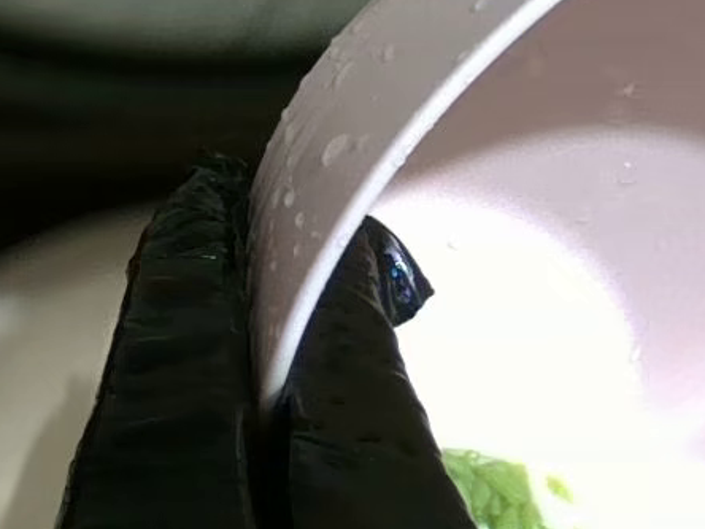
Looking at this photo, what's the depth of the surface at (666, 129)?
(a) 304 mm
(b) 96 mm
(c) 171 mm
c
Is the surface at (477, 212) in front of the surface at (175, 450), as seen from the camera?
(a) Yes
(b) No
b
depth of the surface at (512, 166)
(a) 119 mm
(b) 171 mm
b
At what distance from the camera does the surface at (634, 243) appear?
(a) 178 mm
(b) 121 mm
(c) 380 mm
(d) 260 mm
a
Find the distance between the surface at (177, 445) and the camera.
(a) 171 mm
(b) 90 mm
b
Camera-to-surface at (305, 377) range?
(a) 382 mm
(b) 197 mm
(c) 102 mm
c
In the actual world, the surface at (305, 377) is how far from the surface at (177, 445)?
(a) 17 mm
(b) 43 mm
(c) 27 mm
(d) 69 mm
a
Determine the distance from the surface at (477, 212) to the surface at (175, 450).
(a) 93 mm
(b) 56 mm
a
